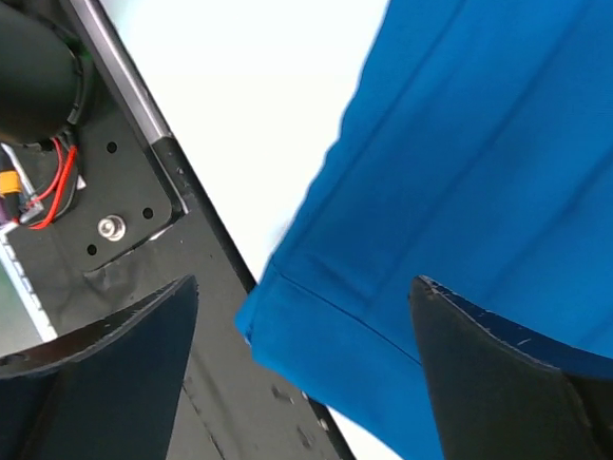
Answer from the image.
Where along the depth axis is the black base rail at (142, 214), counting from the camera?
Its depth is about 220 millimetres.
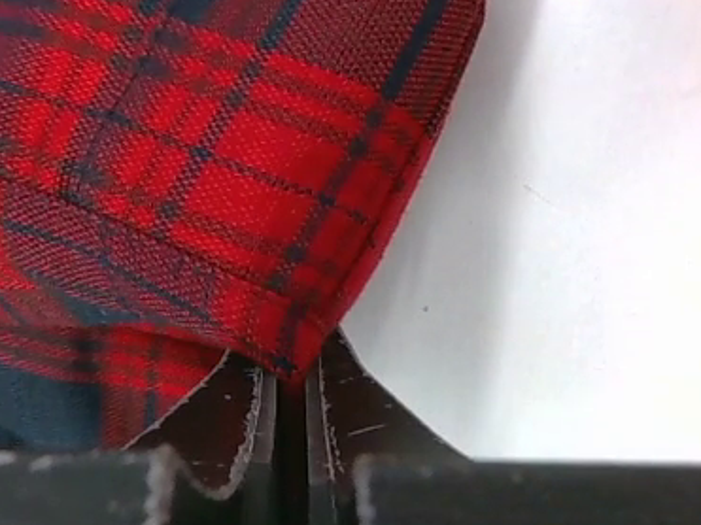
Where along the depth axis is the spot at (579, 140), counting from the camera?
Its depth is about 175 millimetres.
